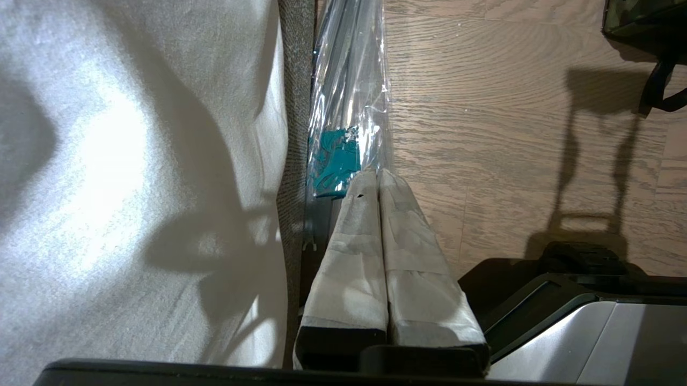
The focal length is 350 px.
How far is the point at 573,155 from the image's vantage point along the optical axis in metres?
0.563

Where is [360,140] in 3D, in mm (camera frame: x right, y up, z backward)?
(25, 84, -488)

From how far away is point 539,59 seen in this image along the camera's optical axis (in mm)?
545

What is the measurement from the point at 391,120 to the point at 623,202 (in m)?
0.409

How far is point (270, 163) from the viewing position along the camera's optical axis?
0.688 feet

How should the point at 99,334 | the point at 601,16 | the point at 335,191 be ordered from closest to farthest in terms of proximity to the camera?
the point at 99,334
the point at 335,191
the point at 601,16

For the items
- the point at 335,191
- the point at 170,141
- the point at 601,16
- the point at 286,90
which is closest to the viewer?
the point at 170,141

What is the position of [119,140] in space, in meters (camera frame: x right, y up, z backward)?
(-0.056, 0.015, -0.087)

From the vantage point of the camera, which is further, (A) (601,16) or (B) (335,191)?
(A) (601,16)

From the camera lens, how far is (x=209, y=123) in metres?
0.152

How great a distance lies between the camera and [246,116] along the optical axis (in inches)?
7.61

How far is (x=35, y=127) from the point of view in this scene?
2.70 inches

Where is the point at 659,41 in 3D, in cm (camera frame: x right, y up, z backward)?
(45.8, 23.0, -49.8)

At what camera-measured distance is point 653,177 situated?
562 millimetres

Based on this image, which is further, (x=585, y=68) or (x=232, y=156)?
(x=585, y=68)

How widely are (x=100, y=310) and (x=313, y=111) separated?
44.6 cm

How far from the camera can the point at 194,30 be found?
0.134 m

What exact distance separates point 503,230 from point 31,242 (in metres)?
0.612

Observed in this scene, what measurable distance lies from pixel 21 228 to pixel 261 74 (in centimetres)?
14.7

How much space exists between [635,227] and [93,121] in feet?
2.422

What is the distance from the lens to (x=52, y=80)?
70 mm

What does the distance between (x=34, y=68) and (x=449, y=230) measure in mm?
575

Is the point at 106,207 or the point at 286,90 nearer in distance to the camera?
the point at 106,207
